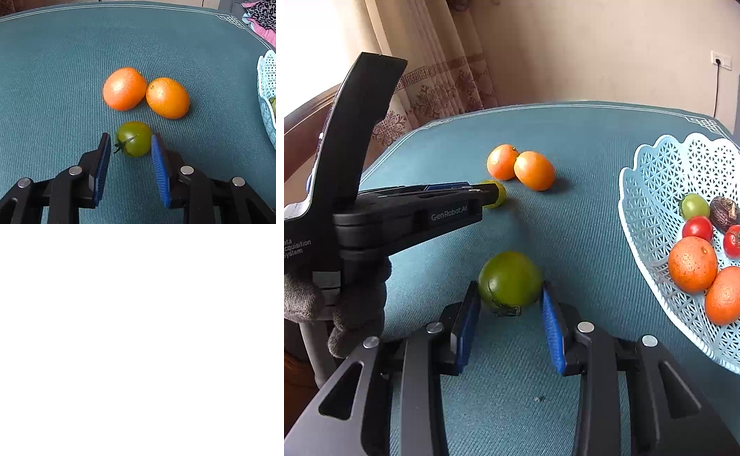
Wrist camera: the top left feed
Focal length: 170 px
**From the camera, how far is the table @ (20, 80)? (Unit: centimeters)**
Approximately 16.8 cm.

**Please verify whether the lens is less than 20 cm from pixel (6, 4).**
No.

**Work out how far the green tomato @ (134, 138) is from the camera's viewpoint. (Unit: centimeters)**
That's 12.5 cm.

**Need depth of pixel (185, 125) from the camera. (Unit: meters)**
Depth: 0.168 m.

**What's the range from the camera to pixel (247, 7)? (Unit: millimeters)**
Approximately 1054 mm.

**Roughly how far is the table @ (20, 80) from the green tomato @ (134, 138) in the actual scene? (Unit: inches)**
I'd say 6.1 in.

